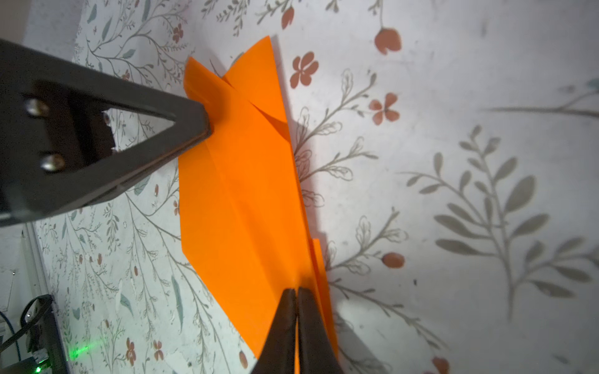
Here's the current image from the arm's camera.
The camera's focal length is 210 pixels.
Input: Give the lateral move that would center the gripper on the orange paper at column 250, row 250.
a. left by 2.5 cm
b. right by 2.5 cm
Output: a
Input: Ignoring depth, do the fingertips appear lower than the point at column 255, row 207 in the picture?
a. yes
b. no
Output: a
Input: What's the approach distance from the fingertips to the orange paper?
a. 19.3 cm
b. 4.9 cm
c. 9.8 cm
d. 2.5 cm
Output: d
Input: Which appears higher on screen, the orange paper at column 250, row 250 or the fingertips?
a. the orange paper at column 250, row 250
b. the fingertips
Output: a
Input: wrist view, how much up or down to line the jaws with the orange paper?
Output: up by 0.5 cm
